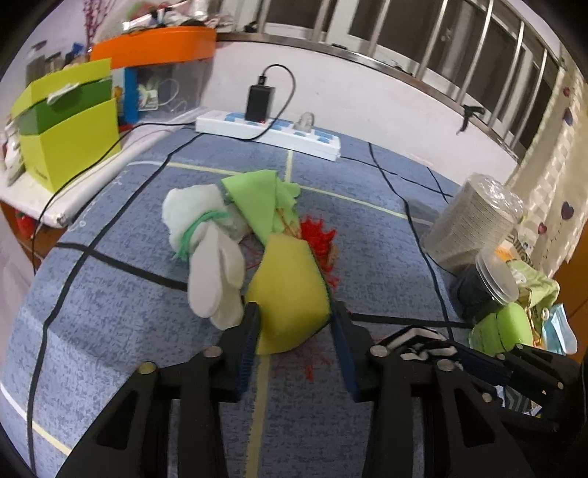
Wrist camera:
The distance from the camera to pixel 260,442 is 92 mm.
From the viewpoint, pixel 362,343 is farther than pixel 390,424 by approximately 39 mm.
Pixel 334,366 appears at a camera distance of 135 mm.
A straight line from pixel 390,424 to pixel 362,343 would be 41 mm long.
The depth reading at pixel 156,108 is 358 mm.
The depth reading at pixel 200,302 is 122 mm.
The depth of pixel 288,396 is 115 mm.
